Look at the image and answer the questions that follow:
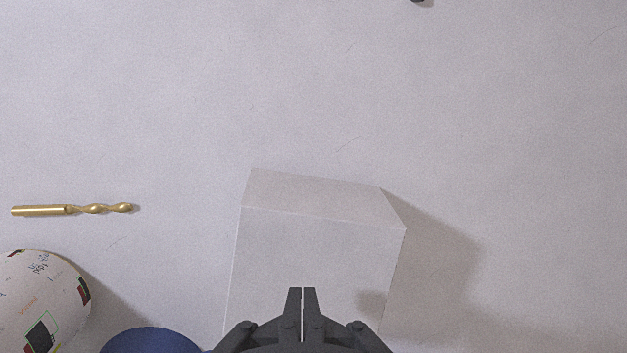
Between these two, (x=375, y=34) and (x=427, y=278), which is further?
(x=427, y=278)

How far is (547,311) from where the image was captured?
0.997ft

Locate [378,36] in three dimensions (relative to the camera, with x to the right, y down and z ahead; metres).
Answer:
(0.039, -0.084, 0.235)

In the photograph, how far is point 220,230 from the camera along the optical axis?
26.7 cm

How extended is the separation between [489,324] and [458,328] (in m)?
0.024

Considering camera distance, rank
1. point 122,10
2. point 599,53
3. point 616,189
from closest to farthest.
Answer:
point 122,10, point 599,53, point 616,189

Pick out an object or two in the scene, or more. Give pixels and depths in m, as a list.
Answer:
- box [313,248]: 0.200 m

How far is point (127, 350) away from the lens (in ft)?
0.865

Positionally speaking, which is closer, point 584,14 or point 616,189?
point 584,14

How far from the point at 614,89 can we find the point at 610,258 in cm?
12.7

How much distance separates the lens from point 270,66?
0.236m

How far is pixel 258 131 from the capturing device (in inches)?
9.75

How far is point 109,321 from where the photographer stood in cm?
28.3

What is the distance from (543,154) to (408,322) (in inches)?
6.11

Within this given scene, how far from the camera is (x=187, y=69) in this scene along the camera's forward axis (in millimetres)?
234

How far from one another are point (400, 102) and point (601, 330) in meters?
0.253

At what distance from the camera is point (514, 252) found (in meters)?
0.286

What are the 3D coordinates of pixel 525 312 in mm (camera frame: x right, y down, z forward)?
(165, 105, 303)
